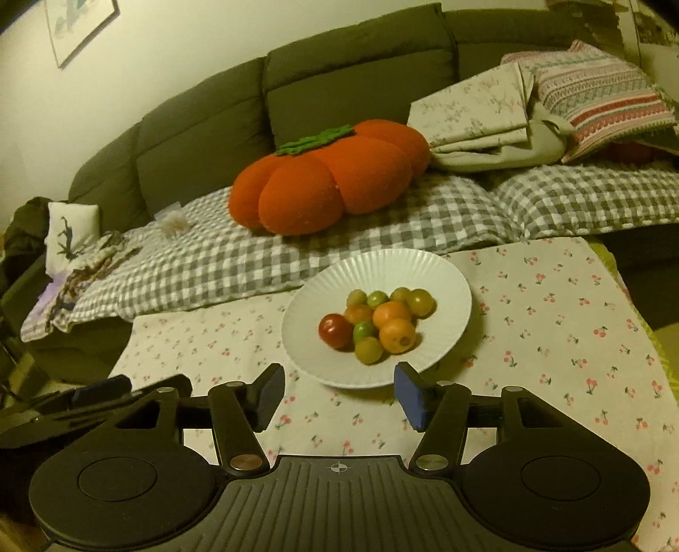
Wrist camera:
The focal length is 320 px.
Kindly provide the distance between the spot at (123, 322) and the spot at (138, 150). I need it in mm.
Just about 801 millimeters.
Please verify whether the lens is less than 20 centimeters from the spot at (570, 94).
nope
